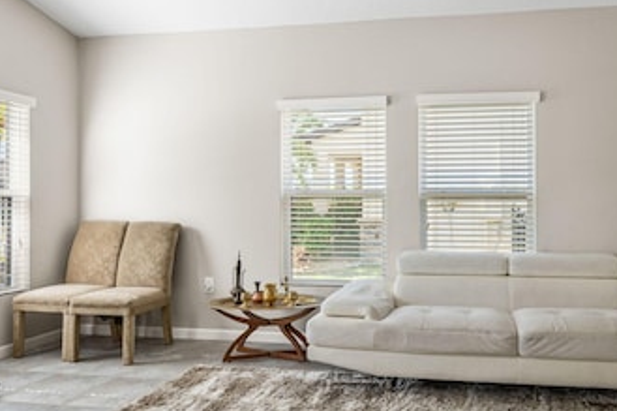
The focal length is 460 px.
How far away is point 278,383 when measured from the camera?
128 inches

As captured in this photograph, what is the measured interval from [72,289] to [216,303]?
126 cm

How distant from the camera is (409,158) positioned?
12.9 feet

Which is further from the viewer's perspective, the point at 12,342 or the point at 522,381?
the point at 12,342

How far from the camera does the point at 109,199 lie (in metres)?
4.88

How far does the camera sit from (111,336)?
4683 mm

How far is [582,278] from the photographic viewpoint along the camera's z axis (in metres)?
3.11

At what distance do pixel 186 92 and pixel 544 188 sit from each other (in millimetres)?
3334

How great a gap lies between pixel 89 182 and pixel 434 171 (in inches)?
129

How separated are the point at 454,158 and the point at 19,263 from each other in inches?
150

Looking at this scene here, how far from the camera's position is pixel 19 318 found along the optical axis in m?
4.24

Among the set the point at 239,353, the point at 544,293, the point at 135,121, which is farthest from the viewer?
the point at 135,121

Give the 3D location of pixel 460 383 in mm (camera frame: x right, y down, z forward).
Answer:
(1039, 1201, 2966)

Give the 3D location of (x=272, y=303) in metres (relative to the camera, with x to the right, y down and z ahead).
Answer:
(-0.22, 0.75, 3.70)

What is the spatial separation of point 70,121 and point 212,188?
151 centimetres

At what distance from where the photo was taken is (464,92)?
375cm

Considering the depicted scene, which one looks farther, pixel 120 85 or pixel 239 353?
pixel 120 85

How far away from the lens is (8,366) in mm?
4050

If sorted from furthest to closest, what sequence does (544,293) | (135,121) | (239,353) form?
(135,121), (239,353), (544,293)

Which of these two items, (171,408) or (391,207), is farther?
(391,207)

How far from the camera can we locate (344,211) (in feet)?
13.7

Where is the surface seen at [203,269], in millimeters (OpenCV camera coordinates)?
(-889, 588, 4551)

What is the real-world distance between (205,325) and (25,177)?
197 centimetres
